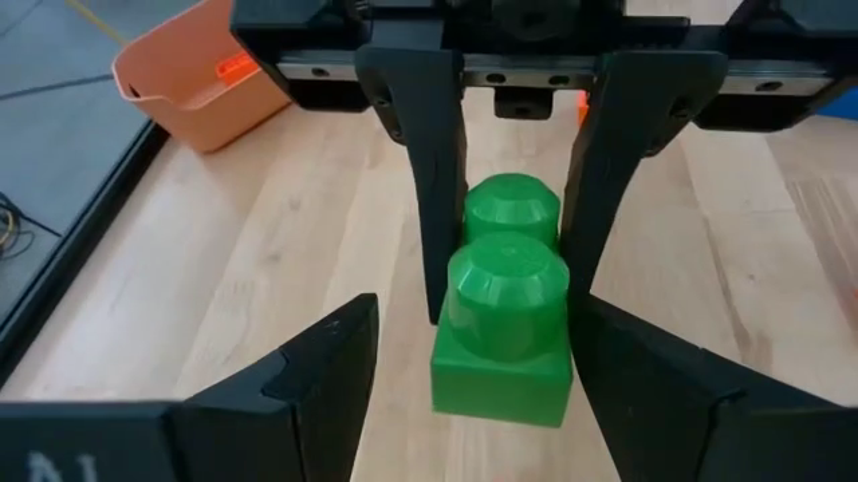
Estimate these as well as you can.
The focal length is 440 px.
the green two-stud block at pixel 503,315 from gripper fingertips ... 2.3 cm
